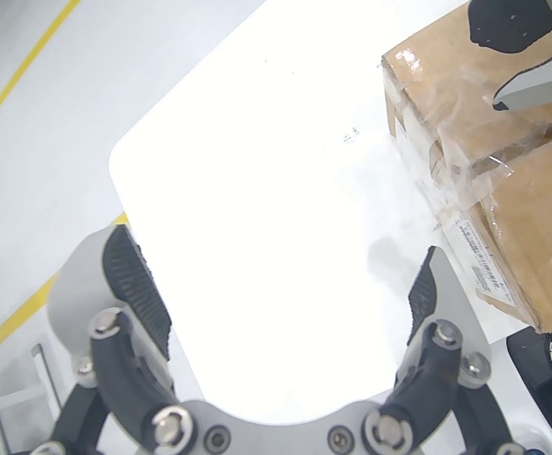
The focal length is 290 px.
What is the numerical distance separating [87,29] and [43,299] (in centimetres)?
154.3

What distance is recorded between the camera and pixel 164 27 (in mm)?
1394

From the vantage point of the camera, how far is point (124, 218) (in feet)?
4.573

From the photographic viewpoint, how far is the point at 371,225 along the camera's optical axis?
0.388 metres

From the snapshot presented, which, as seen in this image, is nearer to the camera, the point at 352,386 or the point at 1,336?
the point at 352,386

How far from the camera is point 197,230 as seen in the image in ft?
1.613

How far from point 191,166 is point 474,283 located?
44.3 cm

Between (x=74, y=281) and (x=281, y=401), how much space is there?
16.14 inches

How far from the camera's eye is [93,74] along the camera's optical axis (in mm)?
1560

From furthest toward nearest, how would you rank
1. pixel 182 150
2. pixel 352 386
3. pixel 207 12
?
pixel 207 12
pixel 182 150
pixel 352 386

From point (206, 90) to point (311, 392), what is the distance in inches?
20.02

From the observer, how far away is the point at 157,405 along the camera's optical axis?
66 millimetres

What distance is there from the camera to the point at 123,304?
93mm

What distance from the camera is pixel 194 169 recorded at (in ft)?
1.644

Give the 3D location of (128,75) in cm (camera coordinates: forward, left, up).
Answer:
(145.8, 74.3, 76.5)

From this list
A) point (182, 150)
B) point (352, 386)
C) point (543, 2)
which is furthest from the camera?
point (182, 150)

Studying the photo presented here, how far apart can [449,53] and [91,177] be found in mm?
1691

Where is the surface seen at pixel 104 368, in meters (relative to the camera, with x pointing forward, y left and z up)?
(0.073, 0.044, -0.036)

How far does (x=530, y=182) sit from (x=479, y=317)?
0.703 ft

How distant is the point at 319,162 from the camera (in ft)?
1.383

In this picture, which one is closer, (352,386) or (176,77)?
(352,386)

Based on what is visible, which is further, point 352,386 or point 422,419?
point 352,386

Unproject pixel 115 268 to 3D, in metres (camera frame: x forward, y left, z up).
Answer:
(0.097, 0.053, -0.014)
